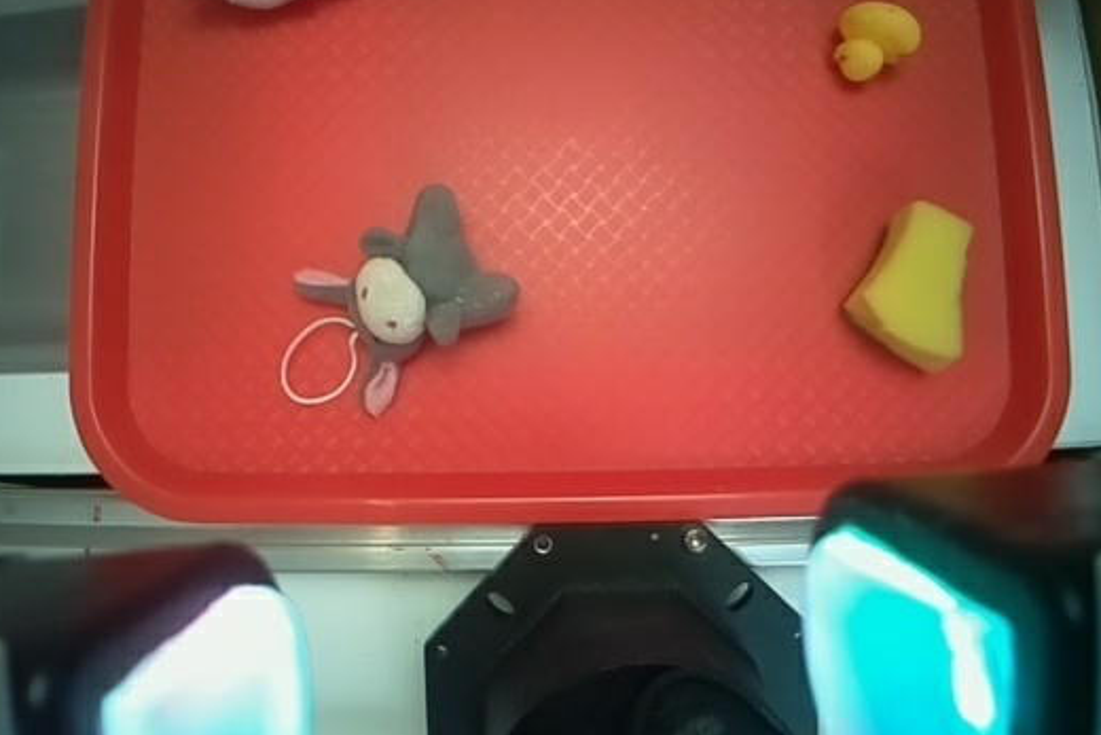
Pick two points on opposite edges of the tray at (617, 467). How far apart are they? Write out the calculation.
Actual span ~ 40.1 cm
Edge pixels: (81, 171), (1051, 171)
Apparent span = 1051 - 81 = 970 px
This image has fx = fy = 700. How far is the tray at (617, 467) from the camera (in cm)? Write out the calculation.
Depth = focal length * actual span / apparent span = 700 * 40.1 / 970 = 28.9 cm
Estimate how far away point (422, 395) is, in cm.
28.2
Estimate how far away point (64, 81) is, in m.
0.295
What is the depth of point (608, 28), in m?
0.295
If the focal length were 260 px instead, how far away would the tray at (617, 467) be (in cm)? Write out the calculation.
Depth = focal length * actual span / apparent span = 260 * 40.1 / 970 = 10.7 cm
